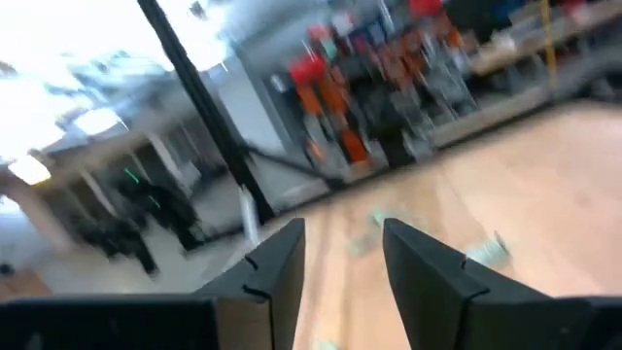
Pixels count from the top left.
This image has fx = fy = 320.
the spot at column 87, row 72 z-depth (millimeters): 2946
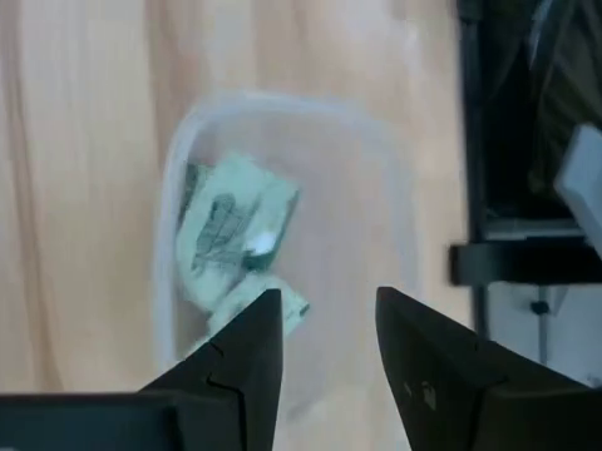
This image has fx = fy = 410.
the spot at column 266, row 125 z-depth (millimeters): 184
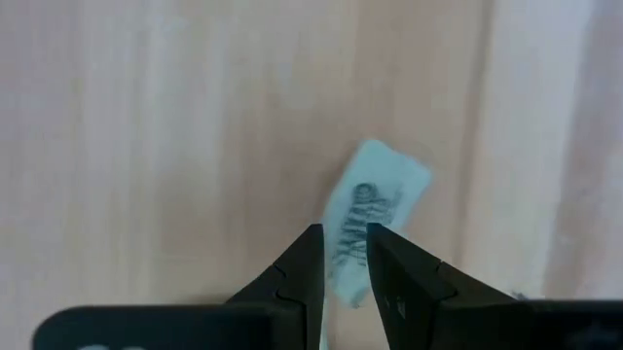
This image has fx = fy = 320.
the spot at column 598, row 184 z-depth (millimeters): 140
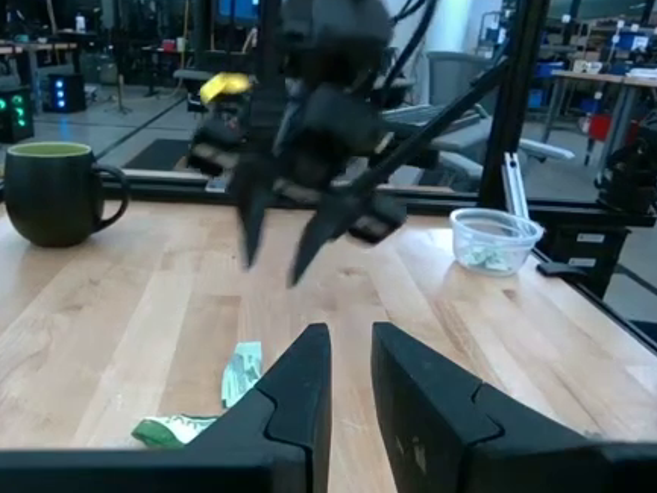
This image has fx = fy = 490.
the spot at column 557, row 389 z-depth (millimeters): 394
